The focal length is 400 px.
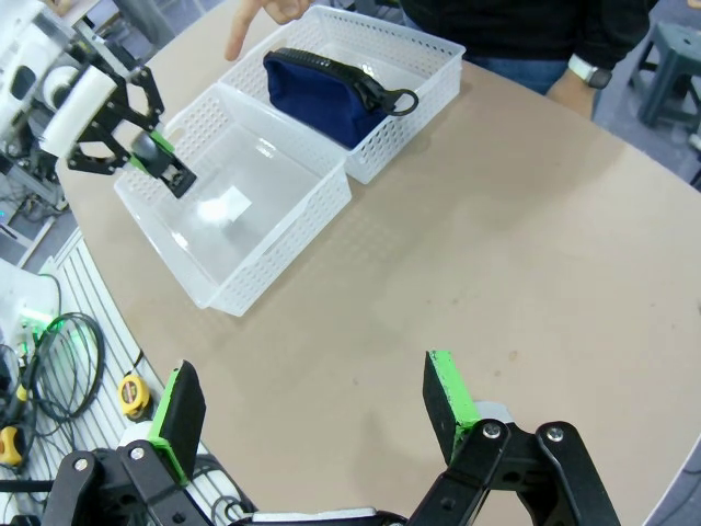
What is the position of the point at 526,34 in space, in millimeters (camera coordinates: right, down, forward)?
(238, -314, 418)

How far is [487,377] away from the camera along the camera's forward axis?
0.357 m

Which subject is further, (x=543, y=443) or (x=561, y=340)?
(x=561, y=340)

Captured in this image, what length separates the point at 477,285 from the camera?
0.391 metres

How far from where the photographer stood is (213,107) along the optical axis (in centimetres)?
53.4

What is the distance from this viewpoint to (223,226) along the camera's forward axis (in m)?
0.506

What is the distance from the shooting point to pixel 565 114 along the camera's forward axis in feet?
1.387

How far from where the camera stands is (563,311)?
0.351 meters

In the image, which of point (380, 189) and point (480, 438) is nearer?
point (480, 438)

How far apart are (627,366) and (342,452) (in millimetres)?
293

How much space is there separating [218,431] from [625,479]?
0.425 m

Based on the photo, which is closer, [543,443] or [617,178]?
[543,443]

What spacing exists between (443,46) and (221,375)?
18.90 inches

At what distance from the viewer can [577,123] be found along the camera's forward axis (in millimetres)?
412

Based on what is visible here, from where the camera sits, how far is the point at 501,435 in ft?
0.299

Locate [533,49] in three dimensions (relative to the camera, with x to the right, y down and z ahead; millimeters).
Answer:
(258, -306, 440)

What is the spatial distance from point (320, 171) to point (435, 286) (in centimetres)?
19.7
